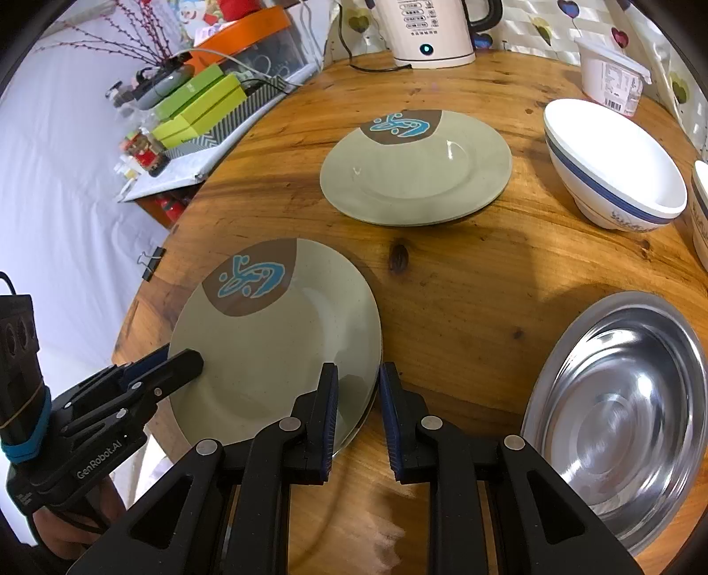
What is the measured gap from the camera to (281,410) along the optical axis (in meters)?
0.139

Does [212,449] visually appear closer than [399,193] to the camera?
Yes

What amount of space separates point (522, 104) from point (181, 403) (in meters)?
0.423

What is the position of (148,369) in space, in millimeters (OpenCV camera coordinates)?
(-146, 49, 148)

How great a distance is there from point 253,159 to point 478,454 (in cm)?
37.2

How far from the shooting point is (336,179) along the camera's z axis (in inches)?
7.77

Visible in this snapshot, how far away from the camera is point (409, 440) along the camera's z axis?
0.234ft

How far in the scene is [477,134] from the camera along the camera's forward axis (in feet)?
0.570

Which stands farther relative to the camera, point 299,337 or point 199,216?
point 199,216

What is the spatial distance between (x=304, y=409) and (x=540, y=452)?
0.110m

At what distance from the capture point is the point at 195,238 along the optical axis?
0.273 meters

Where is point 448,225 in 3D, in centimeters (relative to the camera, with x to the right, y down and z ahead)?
(6.2, -4.9, 16.7)

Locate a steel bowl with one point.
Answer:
(620, 398)

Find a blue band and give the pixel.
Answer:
(608, 193)

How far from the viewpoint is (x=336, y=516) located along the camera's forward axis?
11.4 centimetres

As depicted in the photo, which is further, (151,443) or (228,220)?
(228,220)

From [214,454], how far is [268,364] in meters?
0.095

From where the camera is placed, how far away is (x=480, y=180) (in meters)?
0.156

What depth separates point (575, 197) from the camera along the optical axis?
0.118 meters
